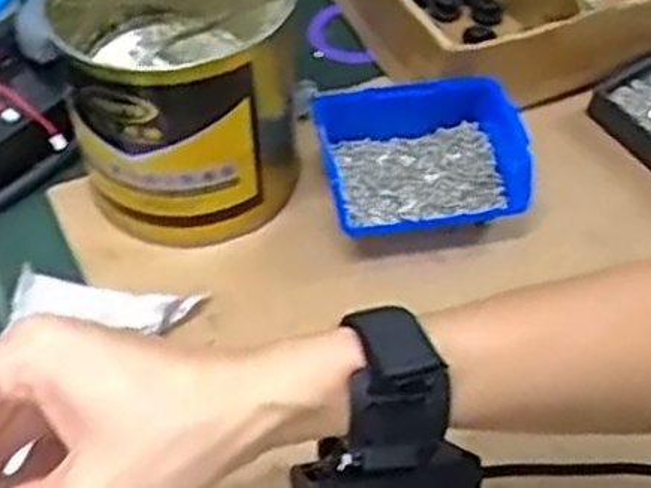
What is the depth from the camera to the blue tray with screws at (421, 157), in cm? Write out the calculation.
Edges: (323, 165), (532, 140)
Physical size across the line of sight ≈ 11.9 cm
Size in the image = √((532 − 323)² + (165 − 140)²) = 210 px
Focal length ≈ 960 px
Distance = focal length × physical size ÷ size in the image = 960 × 11.9 ÷ 210 = 54.4 cm
